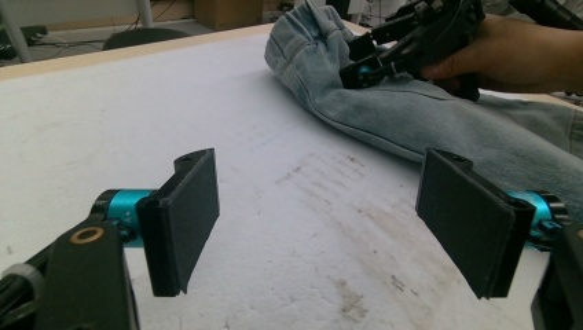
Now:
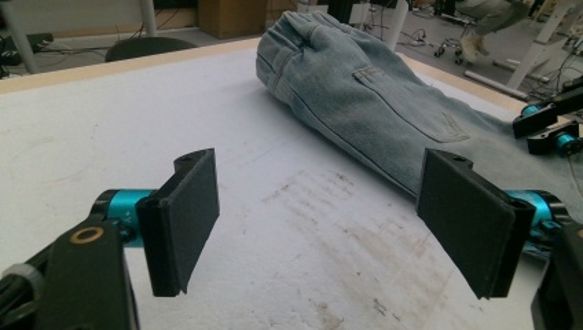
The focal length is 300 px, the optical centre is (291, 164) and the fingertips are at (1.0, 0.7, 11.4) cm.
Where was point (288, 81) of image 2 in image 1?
[296, 69]
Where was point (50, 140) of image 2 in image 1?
[58, 125]
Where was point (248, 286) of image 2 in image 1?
[266, 265]
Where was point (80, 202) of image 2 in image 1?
[93, 185]
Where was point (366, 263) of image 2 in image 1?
[382, 241]
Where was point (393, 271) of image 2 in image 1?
[409, 249]
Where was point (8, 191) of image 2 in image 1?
[20, 175]
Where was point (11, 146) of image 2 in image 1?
[19, 131]
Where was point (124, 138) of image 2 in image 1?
[132, 122]
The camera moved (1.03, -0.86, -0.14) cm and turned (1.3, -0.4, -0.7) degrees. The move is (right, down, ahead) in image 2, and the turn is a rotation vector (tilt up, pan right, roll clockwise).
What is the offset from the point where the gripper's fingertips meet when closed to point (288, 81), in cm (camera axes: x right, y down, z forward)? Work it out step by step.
Same point in image 1: (296, 69)
Lens distortion: small
Corrected for the turn = (296, 69) rotated by (-1.3, 0.4, 0.7) degrees = (299, 77)
Shift in x = 299 − 288 = 11 px
Pixels from centre = 299 − 291 = 8 px
Depth = (focal length × move right − pixels from centre × move ahead) ÷ shift = (300 × 1.03 − 8 × (-0.14)) ÷ 11 = (309 − (-1.12)) ÷ 11 = 310.12 ÷ 11 = 28.2 cm
Right of the camera = (x − centre x) × depth ÷ focal length = (288 − 291) × 28.2 ÷ 300 = -0.3 cm
Down from the camera = (y − centre y) × depth ÷ focal length = (81 − 164) × 28.2 ÷ 300 = -7.8 cm
From the fingertips = (right, down, depth) − fingertips = (-0.3, -7.8, 28.2) − (1.0, 0.7, 11.4) = (-1.3, -8.5, 16.8) cm
Between the fingers? no
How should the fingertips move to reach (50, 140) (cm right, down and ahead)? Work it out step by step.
Same point in image 1: (58, 125)
Lens distortion: small, but there's too little parallax to triangulate reliably
Depth ≈ 22.8 cm
Right of the camera ≈ -18.6 cm
Down from the camera ≈ -1.8 cm
From the fingertips = (right, down, depth) − fingertips = (-18.6, -1.8, 22.8) − (1.0, 0.7, 11.4) = (-19.6, -2.5, 11.4) cm
Between the fingers? no
